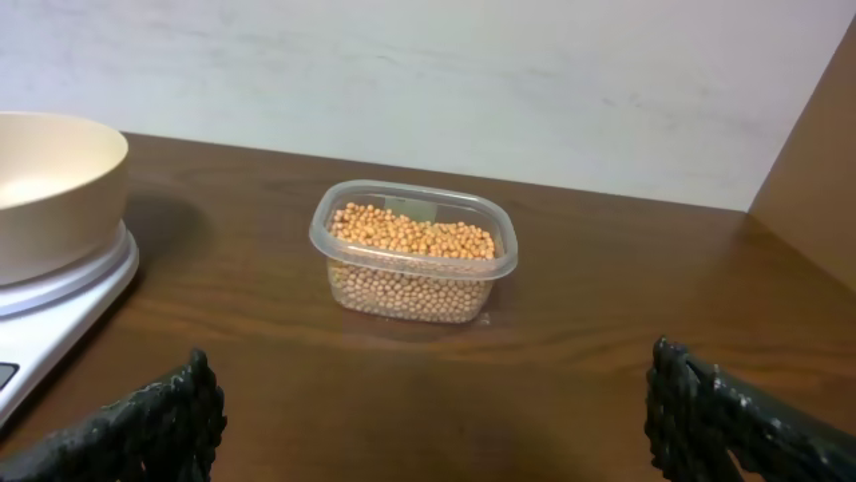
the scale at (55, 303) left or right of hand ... left
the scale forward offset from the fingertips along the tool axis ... 0.17 m
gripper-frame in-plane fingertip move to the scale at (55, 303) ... left 0.24 m; down 0.08 m
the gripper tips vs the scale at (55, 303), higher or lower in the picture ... lower
